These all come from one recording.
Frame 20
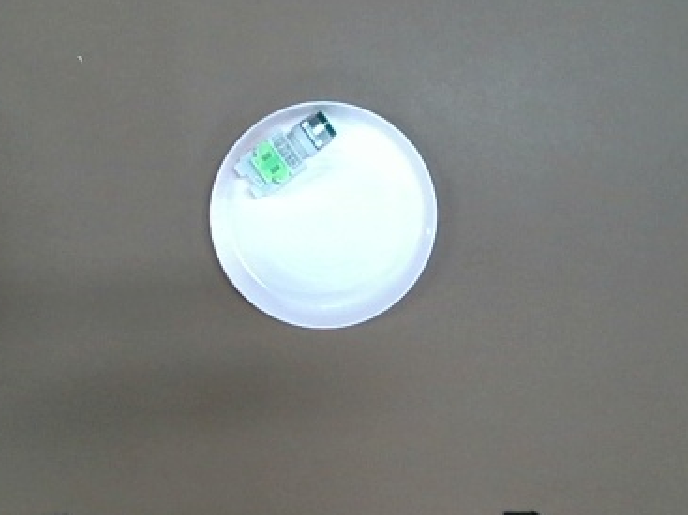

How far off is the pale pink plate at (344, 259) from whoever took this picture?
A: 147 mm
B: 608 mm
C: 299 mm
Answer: B
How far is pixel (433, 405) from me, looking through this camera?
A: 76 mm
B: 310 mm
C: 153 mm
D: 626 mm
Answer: D
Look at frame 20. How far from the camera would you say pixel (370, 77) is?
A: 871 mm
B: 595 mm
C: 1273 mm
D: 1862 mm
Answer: B
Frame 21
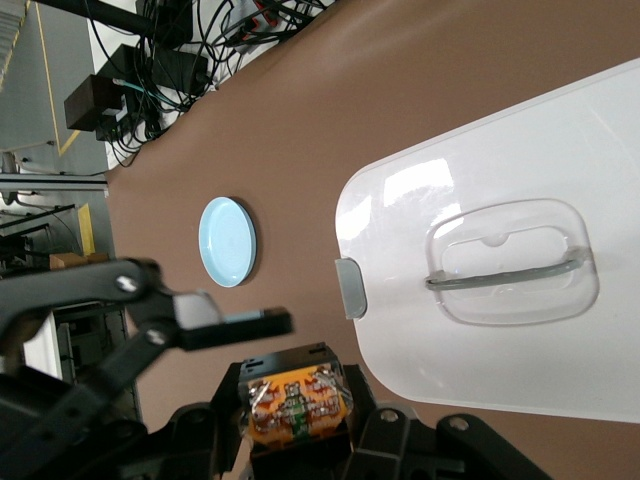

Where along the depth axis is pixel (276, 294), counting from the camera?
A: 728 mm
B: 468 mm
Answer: A
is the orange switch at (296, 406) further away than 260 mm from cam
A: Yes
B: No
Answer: B
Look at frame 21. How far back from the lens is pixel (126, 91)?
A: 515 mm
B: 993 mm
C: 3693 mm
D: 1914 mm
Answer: B
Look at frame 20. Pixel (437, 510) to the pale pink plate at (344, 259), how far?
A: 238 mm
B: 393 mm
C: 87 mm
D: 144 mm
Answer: A
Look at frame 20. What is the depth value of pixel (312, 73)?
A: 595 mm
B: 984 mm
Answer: A
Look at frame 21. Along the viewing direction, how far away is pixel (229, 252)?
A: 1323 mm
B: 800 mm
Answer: B
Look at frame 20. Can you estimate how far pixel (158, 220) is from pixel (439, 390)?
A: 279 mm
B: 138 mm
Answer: A
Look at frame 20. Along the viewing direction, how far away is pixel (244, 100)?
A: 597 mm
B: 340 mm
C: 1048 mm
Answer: A
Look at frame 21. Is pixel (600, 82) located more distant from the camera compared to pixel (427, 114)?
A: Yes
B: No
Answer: B
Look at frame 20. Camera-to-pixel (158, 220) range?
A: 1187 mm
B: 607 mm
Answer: B
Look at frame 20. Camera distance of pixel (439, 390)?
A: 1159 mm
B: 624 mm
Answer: B
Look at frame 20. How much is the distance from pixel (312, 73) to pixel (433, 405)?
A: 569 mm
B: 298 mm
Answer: B
